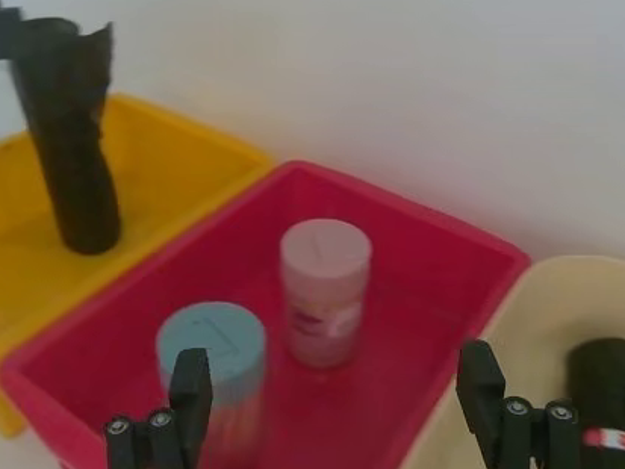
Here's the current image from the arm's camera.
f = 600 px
1. When you look at this photo, can you tell me which of the two, the spot at pixel (150, 406) or the spot at pixel (301, 53), is positioned farther away from the camera that took it?
the spot at pixel (301, 53)
2. What distance is the spot at pixel (43, 65) from the camera at?
~344 mm
3. Find the depth of the spot at pixel (554, 100).
~356 mm
4. What's the camera depth reading for the spot at pixel (595, 136)?
~352 mm
